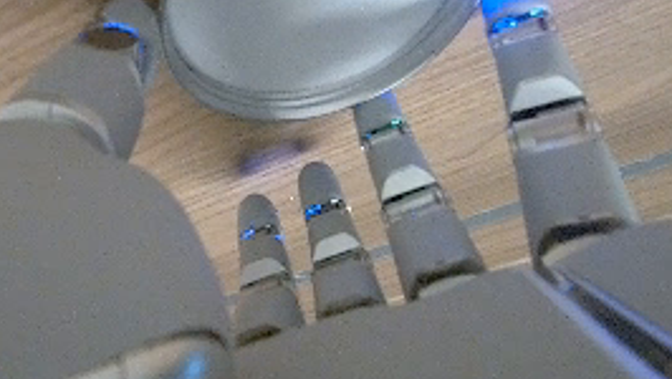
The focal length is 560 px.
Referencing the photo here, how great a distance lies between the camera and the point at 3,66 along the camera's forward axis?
0.14 meters

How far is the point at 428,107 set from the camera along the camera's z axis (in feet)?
0.69

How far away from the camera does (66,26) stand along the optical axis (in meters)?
0.13

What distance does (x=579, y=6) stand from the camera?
0.19 metres

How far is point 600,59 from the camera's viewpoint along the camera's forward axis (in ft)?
0.70

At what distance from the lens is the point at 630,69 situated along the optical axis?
22.5 centimetres

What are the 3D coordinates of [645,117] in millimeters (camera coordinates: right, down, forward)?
(117, -27, 256)

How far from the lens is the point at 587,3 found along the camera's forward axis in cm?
18.9

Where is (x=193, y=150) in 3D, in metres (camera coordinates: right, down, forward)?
(-0.050, -0.012, 0.187)

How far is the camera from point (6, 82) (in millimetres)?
142

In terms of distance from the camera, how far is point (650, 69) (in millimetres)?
229
